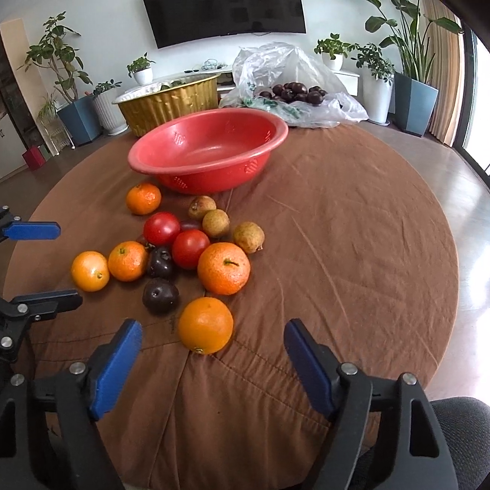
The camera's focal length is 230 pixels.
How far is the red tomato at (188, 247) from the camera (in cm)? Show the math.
Actual span ≈ 3.3 cm
Opposite edges: (178, 265), (199, 230)
Span in the image = √((199 − 178)² + (265 − 230)²) = 41 px
Distance = focal length × actual span / span in the image = 230 × 3.3 / 41 = 18.5 cm
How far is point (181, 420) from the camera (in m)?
0.124
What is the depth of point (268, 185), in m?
0.252
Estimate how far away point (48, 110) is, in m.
1.718
